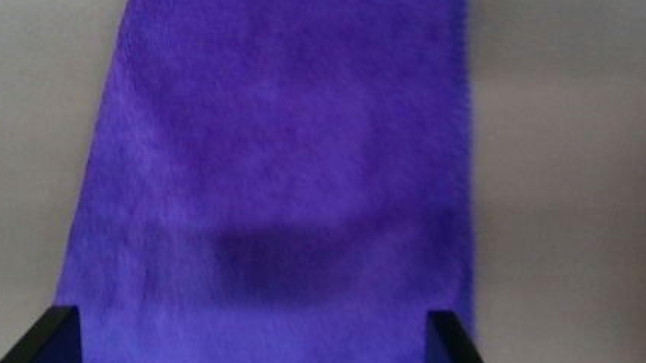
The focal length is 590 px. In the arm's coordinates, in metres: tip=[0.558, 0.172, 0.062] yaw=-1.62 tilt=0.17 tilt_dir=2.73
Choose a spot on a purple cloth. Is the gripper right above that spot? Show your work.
Purple cloth: at (271, 230)
Where the gripper would land: (275, 229)
Gap right in the image ≈ -0.002 m
Gap up in the image ≈ -0.001 m
Image right, in the arm's axes = (cos(yaw), sin(yaw)) = (cos(-1.62), sin(-1.62)) = (-0.049, -0.999)
Image up, in the arm's axes = (-sin(yaw), cos(yaw)) = (0.999, -0.049)
Move = gap right × image right + gap up × image up = -0.002 × (-0.049, -0.999) + (-0.001) × (0.999, -0.049) = (-0.001, 0.002) m
Target = tip + move = (0.558, 0.172) + (-0.001, 0.002) = (0.557, 0.174) m
Distance to move = √((-0.001)² + 0.002²) = 0.002 m
Lined up (within 0.02 m)? 0.002 < 0.02, so yes
